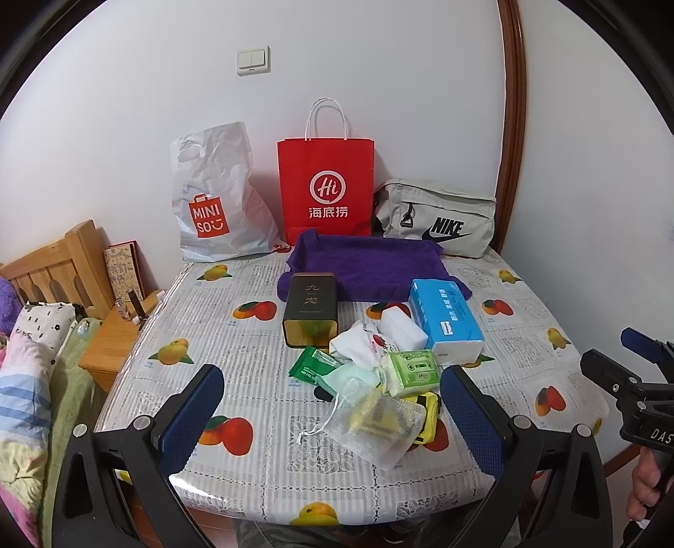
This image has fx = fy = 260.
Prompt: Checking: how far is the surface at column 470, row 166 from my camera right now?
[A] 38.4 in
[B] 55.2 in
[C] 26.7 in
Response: C

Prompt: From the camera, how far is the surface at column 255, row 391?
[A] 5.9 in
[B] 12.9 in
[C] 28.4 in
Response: B

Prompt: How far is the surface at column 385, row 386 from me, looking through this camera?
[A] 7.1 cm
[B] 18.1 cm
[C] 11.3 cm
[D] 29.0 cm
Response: D

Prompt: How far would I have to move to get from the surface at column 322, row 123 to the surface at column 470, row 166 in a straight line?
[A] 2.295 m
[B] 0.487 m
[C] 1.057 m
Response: B

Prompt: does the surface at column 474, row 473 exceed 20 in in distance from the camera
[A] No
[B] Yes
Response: A

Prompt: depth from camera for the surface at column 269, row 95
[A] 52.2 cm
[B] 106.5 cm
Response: A

